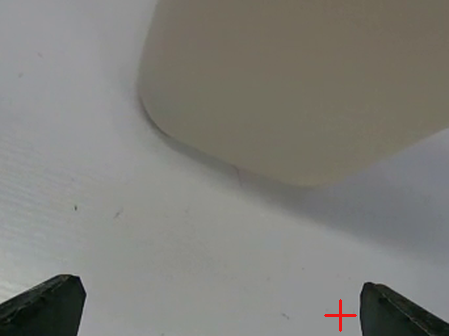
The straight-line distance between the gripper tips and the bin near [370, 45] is 14.4 cm.
